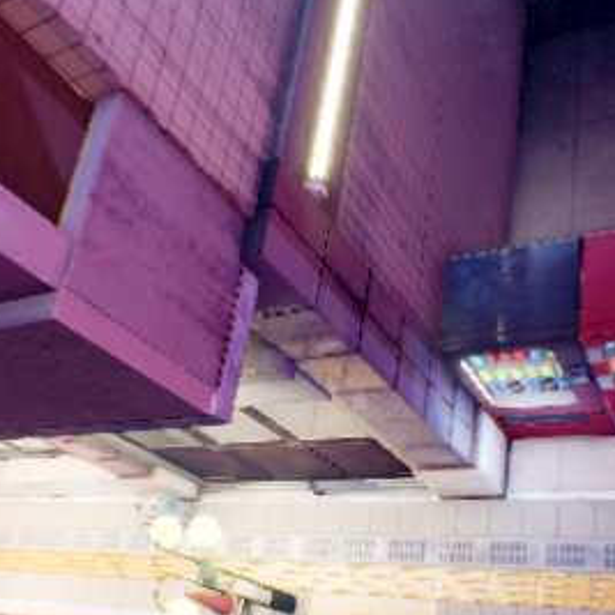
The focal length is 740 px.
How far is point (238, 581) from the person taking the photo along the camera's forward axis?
7042 millimetres

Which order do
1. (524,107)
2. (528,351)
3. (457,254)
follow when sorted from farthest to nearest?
1. (524,107)
2. (457,254)
3. (528,351)

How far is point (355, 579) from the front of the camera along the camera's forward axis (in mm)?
7593

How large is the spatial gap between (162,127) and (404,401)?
110 inches

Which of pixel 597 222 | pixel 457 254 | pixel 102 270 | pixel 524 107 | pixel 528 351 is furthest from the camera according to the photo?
pixel 524 107

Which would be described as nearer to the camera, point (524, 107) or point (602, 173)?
point (602, 173)

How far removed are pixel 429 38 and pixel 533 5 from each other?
3.64 m

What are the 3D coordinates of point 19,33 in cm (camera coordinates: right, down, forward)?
(-122, -112, 349)

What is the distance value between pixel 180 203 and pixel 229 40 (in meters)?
1.08

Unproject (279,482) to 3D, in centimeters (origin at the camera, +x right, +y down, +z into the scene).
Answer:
(-33, 216, 873)

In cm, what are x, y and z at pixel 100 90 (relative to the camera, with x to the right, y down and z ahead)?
(-95, -95, 370)

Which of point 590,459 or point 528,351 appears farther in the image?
point 590,459

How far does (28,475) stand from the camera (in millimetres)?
11261

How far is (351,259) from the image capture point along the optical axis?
5112mm

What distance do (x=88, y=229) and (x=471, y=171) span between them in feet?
17.7

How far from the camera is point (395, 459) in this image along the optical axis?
7.42m

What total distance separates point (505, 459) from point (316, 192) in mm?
3915

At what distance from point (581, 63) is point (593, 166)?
1613 millimetres

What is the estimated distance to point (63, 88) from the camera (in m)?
3.96

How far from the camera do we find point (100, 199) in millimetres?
3441

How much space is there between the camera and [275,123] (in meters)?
4.73

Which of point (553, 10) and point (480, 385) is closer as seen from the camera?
point (480, 385)

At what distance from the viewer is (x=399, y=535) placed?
7609mm
